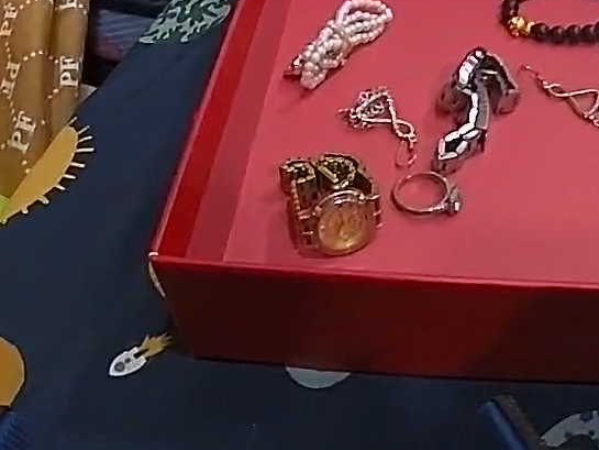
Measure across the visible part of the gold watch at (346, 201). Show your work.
Real size ≈ 2.9 cm
Opposite edges: (288, 212), (379, 196)
Apparent size = √((379 - 288)² + (212 - 196)²) = 92 px
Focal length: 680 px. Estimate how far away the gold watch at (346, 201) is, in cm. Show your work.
Distance from the camera = focal length × real size / apparent size = 680 × 2.9 / 92 = 21.4 cm
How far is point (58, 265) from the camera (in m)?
0.23
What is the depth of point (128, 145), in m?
0.27
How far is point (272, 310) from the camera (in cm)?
16.8
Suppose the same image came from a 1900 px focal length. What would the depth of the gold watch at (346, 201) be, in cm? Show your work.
Distance from the camera = focal length × real size / apparent size = 1900 × 2.9 / 92 = 59.9 cm
